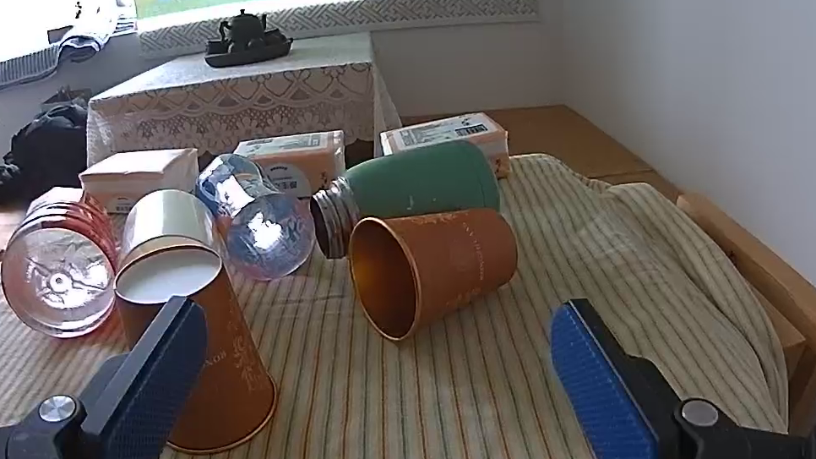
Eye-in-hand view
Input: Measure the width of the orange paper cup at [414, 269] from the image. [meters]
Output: About 0.058 meters.
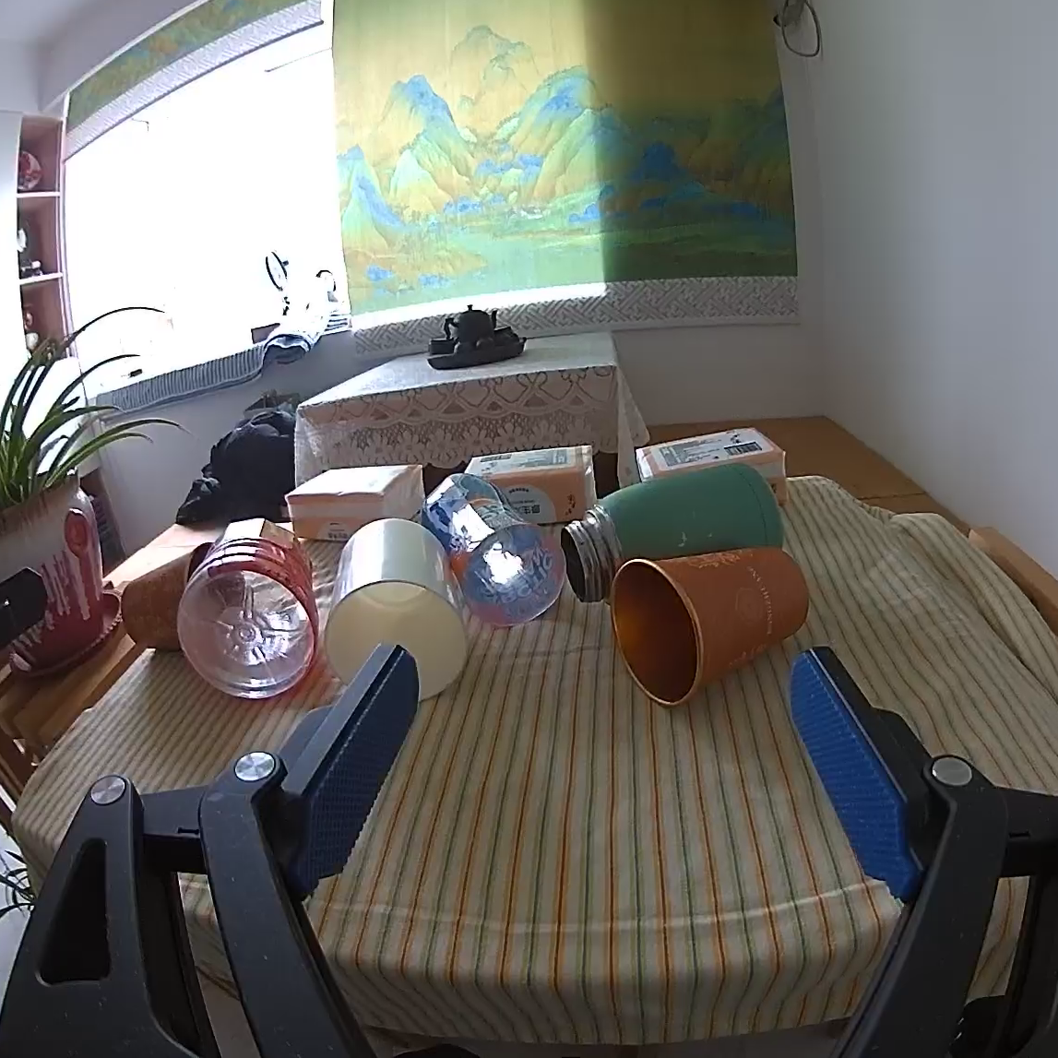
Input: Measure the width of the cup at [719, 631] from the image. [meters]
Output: About 0.059 meters.
